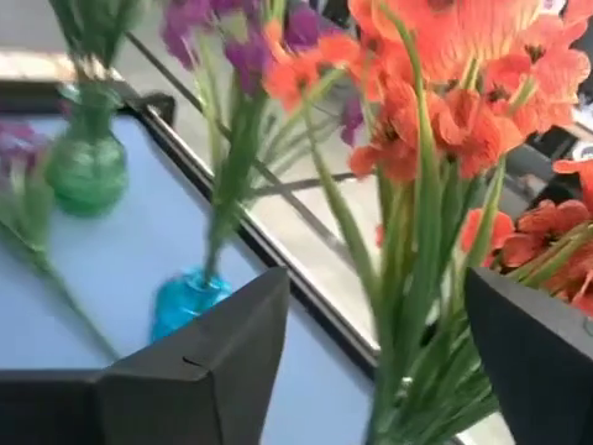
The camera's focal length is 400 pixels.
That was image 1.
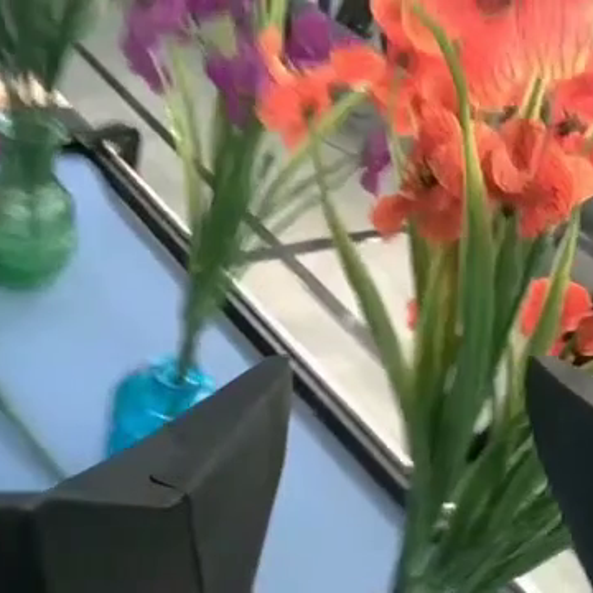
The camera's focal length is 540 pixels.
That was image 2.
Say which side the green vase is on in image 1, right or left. left
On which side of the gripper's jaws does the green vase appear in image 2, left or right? left
